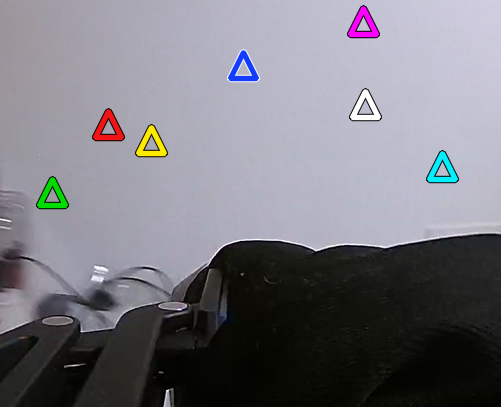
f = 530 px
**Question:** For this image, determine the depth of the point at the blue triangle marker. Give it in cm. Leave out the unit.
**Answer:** 103.9

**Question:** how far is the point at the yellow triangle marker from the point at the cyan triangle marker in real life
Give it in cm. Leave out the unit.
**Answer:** 68.5

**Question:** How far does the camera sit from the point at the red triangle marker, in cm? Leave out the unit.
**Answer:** 98.0

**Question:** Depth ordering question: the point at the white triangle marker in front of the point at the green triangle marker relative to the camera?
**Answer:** no

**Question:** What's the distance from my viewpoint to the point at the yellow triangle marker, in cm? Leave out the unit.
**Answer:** 100.7

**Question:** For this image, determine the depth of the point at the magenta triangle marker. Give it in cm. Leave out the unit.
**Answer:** 110.0

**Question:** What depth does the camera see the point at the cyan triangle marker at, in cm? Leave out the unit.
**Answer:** 120.9

